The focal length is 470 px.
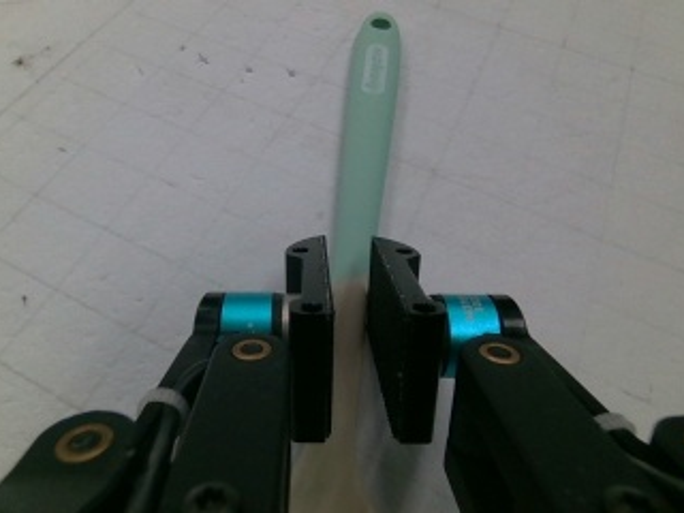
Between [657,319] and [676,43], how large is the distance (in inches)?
4.88

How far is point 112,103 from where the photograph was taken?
0.453ft

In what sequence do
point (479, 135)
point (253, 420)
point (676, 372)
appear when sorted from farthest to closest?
1. point (479, 135)
2. point (676, 372)
3. point (253, 420)

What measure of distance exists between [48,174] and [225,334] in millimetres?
86

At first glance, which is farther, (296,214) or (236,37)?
(236,37)

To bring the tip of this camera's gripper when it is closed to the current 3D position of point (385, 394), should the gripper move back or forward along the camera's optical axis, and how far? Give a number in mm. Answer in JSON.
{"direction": "back", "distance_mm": 29}

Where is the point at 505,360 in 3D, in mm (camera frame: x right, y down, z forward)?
(23, 15, 68)

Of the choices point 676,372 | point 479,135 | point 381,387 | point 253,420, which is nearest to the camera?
point 253,420

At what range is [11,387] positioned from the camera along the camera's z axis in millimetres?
94

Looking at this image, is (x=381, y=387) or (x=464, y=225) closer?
(x=381, y=387)

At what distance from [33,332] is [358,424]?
0.250 feet

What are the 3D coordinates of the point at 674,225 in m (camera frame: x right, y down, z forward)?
(0.094, -0.009, 0.139)

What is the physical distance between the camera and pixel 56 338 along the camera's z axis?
100 mm

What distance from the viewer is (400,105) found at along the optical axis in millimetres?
152

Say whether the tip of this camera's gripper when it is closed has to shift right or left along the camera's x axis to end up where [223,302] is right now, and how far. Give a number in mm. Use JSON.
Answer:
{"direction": "left", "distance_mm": 20}

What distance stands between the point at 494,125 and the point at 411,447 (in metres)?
0.104

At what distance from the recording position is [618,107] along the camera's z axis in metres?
0.163

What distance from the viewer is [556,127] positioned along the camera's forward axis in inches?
6.10

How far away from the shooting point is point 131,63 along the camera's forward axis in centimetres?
14.8

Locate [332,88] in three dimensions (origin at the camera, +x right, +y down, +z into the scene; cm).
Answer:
(-0.4, -5.5, 15.2)

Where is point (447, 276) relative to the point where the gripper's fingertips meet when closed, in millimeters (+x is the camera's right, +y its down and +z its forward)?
(27, -2, 8)

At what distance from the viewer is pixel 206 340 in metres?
0.074

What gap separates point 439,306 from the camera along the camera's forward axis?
7.5cm

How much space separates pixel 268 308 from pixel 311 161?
0.227 ft

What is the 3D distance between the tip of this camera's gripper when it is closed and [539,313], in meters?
0.050

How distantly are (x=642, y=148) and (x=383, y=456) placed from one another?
13.0cm
